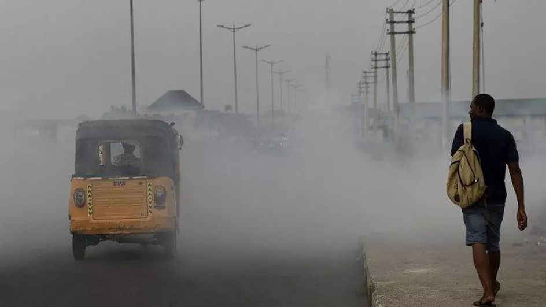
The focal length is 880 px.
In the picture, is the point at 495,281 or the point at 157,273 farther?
the point at 157,273

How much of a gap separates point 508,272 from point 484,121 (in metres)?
2.76

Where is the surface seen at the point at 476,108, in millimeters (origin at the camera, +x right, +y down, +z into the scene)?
(1714, -379, 7426)

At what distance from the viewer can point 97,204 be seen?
13195 millimetres

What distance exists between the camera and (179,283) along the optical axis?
35.9ft

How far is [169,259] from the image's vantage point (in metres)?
13.6

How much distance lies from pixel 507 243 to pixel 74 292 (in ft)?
20.3

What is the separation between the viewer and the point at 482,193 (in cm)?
725

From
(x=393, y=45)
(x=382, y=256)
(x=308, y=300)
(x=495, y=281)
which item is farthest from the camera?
(x=393, y=45)

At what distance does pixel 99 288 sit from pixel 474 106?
5.37 meters

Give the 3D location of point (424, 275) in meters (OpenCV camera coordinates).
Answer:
(1.64, 1.32, 9.58)

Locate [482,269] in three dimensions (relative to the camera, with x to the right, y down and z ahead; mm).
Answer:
(1731, 960, 7289)

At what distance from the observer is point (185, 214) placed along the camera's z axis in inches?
851

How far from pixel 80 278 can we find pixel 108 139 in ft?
10.6

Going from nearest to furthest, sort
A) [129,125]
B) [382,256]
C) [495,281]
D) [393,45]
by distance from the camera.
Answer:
[495,281] < [382,256] < [129,125] < [393,45]

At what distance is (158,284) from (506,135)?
5234 mm

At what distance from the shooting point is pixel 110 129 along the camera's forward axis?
46.6 feet

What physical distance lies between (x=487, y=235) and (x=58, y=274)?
645 cm

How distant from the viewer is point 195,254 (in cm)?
1413

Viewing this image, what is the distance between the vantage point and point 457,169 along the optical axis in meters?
7.31

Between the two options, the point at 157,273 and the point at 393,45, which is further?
the point at 393,45

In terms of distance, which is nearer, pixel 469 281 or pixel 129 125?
pixel 469 281

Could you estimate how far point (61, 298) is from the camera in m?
9.88
